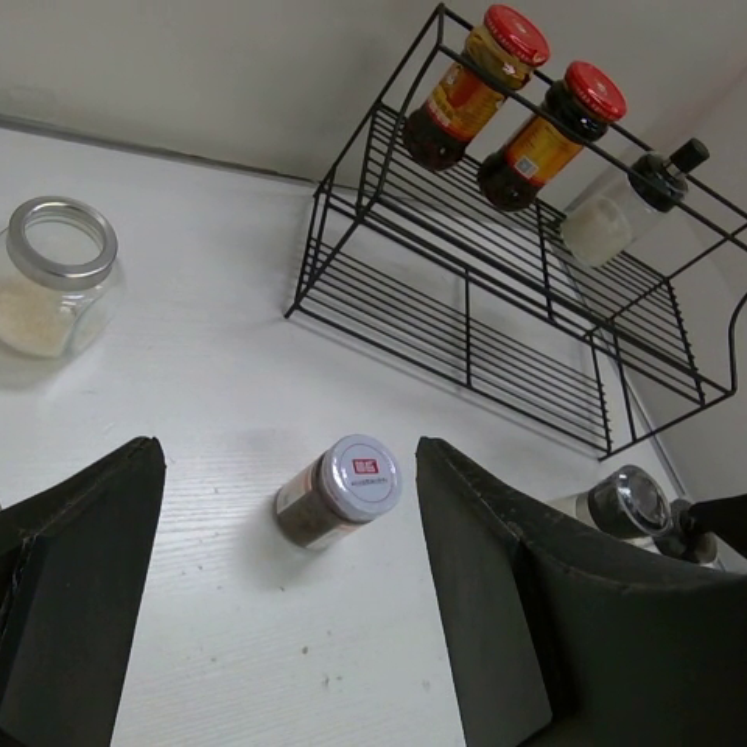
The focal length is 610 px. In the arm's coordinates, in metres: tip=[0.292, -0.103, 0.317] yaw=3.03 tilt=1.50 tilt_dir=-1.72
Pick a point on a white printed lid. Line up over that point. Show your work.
White printed lid: pixel (361, 478)
Going straight down, the gripper lands at: (82, 661)
Offset right in the picture ≈ 0.152 m
Offset up in the picture ≈ 0.116 m
Picture right, in the arm's axes = (cos(yaw), sin(yaw)) = (cos(3.03), sin(3.03)) = (-0.994, 0.111)
Picture up, in the arm's axes = (-sin(yaw), cos(yaw)) = (-0.111, -0.994)
Move = offset right × picture right + offset up × picture up = 0.152 × (-0.994, 0.111) + 0.116 × (-0.111, -0.994) = (-0.164, -0.098) m
New position = tip + move = (0.292, -0.103) + (-0.164, -0.098) = (0.128, -0.201) m
Length of the move = √((-0.164)² + (-0.098)²) = 0.191 m
Already lined up (within 0.02 m)? 0.191 ≥ 0.02, so no
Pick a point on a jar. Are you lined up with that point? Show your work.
Jar: pixel (50, 280)
Going straight down, the gripper lands at: (82, 661)
Offset right in the picture ≈ -0.077 m
Offset up in the picture ≈ 0.203 m
Picture right, in the arm's axes = (cos(yaw), sin(yaw)) = (cos(3.03), sin(3.03)) = (-0.994, 0.111)
Picture up, in the arm's axes = (-sin(yaw), cos(yaw)) = (-0.111, -0.994)
Move = offset right × picture right + offset up × picture up = -0.077 × (-0.994, 0.111) + 0.203 × (-0.111, -0.994) = (0.054, -0.210) m
New position = tip + move = (0.292, -0.103) + (0.054, -0.210) = (0.346, -0.313) m
Length of the move = √(0.054² + (-0.210)²) = 0.217 m
Lined up (within 0.02 m)? 0.217 ≥ 0.02, so no
